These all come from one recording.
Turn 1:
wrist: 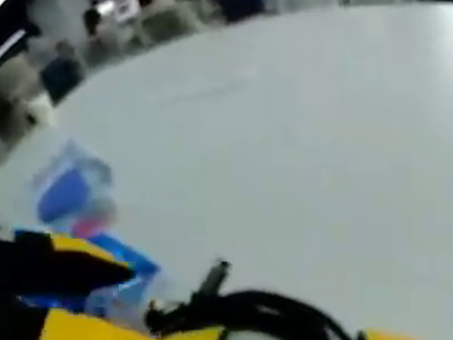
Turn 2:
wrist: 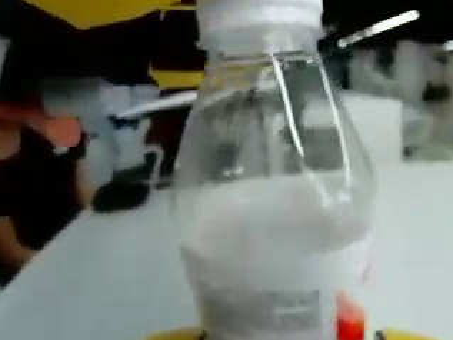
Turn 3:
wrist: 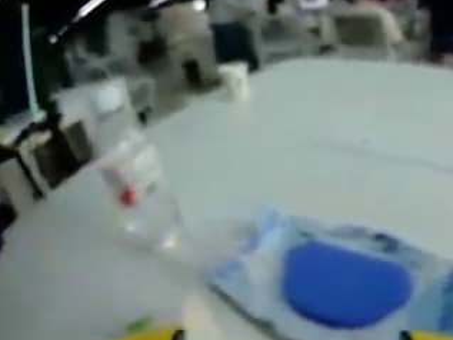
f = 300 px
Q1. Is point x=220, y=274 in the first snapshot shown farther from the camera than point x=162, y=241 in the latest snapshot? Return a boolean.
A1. false

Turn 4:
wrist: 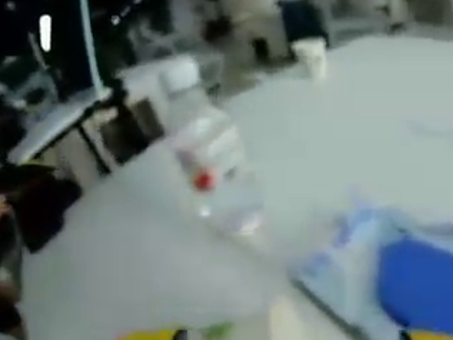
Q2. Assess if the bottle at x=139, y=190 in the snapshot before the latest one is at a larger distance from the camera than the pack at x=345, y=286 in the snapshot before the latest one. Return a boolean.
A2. true

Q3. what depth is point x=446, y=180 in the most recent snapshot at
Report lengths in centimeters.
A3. 25.2

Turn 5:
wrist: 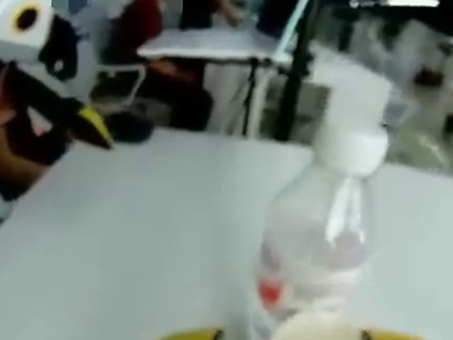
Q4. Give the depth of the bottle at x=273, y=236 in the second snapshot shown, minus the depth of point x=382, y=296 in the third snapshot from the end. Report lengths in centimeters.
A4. -11.9

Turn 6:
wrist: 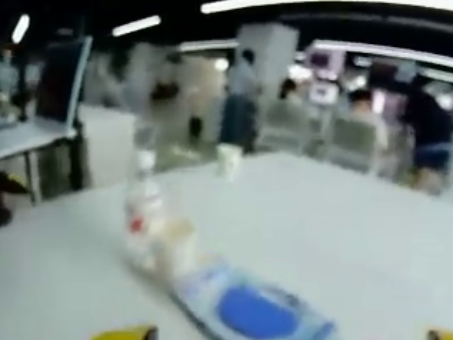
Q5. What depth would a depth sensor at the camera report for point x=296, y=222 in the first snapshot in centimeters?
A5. 20.1

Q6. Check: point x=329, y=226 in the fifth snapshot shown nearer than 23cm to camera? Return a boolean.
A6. true

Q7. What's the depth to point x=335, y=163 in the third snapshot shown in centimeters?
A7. 38.2

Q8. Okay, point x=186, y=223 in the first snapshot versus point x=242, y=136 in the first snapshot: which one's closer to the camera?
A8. point x=186, y=223 in the first snapshot

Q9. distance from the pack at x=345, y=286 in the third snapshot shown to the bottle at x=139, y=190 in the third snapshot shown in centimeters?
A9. 19.9

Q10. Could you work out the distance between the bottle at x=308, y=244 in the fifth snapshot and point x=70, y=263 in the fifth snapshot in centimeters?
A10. 22.9

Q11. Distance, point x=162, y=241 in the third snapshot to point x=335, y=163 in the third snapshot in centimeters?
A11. 23.8

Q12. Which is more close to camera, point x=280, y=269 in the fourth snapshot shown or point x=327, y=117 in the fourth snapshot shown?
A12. point x=280, y=269 in the fourth snapshot shown

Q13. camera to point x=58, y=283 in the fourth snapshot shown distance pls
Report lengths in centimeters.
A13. 36.0

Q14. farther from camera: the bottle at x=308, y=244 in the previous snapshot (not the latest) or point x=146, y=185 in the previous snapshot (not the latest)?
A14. point x=146, y=185 in the previous snapshot (not the latest)

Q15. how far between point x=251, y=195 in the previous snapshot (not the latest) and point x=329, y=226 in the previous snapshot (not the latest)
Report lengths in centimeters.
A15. 25.4

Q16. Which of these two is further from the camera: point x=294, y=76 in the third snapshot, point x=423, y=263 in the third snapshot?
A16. point x=294, y=76 in the third snapshot

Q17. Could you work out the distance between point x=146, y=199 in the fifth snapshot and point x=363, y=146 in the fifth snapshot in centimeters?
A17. 28.7

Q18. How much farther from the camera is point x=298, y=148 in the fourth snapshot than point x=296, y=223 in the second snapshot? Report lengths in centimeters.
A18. 35.0

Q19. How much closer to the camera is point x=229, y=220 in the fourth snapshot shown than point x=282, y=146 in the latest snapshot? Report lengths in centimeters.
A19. 274.3

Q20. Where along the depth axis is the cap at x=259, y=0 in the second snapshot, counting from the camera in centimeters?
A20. 5.9

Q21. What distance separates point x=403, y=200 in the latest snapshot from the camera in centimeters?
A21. 79.5

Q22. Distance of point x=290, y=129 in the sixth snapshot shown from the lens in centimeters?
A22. 297.5

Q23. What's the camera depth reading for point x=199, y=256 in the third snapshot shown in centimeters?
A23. 29.7

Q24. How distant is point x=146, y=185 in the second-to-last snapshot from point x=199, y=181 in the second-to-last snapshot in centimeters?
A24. 6.9

